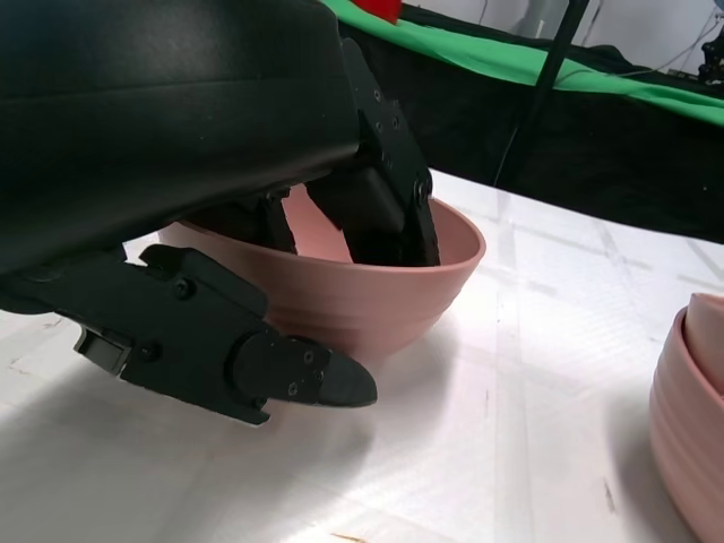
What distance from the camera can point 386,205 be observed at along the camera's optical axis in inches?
4.78

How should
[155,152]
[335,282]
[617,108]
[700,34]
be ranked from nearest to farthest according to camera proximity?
[155,152] < [335,282] < [617,108] < [700,34]

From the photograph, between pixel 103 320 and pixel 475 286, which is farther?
pixel 475 286

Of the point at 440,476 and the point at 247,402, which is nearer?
the point at 247,402

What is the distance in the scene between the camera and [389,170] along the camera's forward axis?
0.381 feet

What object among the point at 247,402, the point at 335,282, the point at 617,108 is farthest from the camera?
the point at 617,108

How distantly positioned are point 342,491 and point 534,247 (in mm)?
255

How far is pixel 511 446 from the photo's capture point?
16.9 cm

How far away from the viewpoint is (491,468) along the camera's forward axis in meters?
0.158

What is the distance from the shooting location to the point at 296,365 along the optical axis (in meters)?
0.108

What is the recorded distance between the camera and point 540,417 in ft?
0.607

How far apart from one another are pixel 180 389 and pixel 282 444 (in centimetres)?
7.0

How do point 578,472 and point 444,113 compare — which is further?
point 444,113

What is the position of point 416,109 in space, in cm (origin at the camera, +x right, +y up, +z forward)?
(7.6, 25.5, 70.0)

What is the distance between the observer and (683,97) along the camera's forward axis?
2.221 ft

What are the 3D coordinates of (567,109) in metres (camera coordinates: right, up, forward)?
(0.312, 0.255, 0.698)

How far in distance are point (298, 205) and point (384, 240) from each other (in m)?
0.097

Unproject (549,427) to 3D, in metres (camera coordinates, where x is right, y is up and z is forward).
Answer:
(0.074, -0.064, 0.182)

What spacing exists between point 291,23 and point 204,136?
1.10 inches

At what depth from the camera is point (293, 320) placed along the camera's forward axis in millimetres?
130

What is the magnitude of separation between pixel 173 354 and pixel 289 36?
2.39 inches

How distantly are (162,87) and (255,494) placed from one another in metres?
0.113

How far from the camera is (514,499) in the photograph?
0.490 ft
